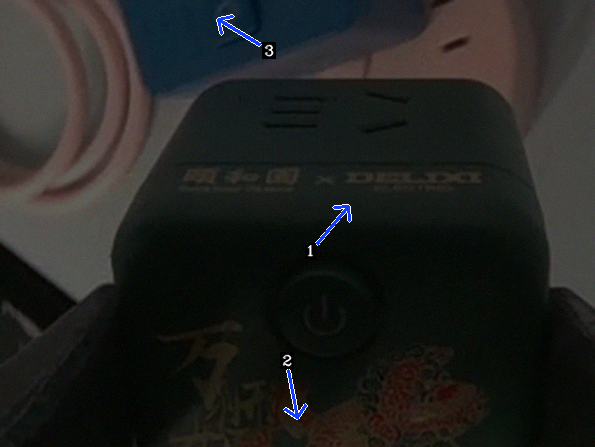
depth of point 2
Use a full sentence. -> The depth at point 2 is 0.133 metres.
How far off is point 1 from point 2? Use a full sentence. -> The distance from point 2 to point 1 is 0.030 metres.
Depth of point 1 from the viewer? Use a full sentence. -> Seen from the camera, point 1 lies at a depth of 0.124 metres.
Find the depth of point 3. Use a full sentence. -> The camera is separated from point 3 by 0.233 metres.
